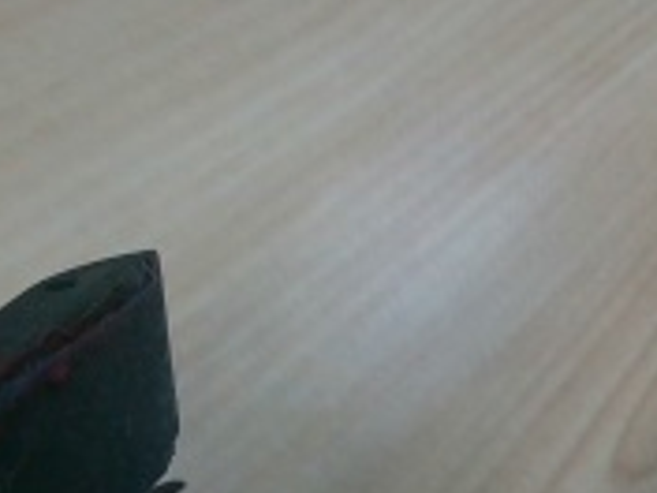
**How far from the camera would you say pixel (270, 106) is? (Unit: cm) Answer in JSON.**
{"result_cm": 16.9}

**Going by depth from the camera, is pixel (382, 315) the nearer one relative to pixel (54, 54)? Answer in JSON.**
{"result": true}

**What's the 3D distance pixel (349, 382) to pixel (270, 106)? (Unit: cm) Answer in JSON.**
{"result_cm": 6.4}

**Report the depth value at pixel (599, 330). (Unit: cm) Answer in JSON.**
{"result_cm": 13.5}

